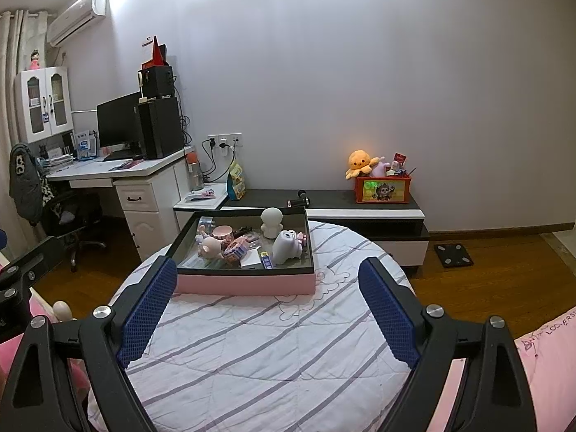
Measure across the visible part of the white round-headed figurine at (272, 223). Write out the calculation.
True span ≈ 7.2 cm
Endpoints: (272, 207), (272, 238)
Span in the image = 238 - 207 = 31 px
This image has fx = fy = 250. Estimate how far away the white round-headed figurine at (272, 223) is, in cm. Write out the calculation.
Distance = focal length · true span / span in the image = 250 · 7.2 / 31 = 58.1 cm
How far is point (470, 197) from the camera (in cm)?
139.0
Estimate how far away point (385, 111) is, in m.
1.369
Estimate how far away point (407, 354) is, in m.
0.062
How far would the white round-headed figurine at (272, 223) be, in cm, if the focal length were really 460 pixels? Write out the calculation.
Distance = focal length · true span / span in the image = 460 · 7.2 / 31 = 106.8 cm
